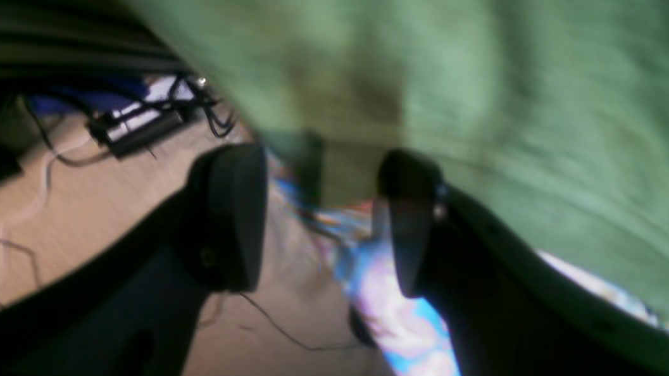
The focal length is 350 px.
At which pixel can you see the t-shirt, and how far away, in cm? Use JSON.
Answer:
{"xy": [485, 90], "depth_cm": 11.1}

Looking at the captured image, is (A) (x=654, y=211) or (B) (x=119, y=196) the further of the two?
(B) (x=119, y=196)

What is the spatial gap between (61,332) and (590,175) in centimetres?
14.9

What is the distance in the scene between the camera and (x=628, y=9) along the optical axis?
107 mm

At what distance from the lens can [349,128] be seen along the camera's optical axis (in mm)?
111

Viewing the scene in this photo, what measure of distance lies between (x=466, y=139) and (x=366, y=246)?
4.8cm

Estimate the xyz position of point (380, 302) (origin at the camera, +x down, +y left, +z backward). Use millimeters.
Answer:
(43, -17, -130)

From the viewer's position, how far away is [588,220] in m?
0.124

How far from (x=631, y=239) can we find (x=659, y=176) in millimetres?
24

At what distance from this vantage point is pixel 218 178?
0.084 meters

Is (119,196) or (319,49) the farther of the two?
(119,196)

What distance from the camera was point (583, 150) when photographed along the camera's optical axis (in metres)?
0.120

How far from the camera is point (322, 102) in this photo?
10.9 centimetres

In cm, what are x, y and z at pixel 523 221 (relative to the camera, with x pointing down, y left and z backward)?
(1.2, -6.5, -12.1)

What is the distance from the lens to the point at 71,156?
780 mm

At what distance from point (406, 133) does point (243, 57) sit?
56 millimetres

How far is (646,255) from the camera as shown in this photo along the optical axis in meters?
0.130
